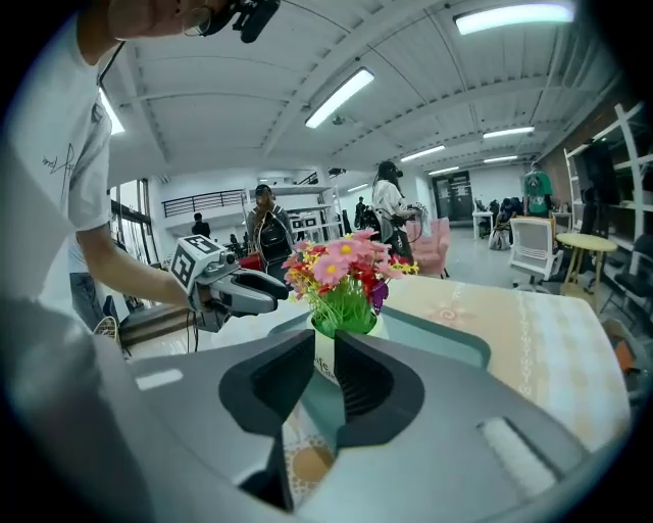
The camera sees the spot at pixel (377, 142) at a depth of 3.12 meters.
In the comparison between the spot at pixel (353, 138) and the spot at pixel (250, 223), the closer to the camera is the spot at pixel (250, 223).
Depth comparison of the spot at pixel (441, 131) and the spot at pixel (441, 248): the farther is the spot at pixel (441, 131).
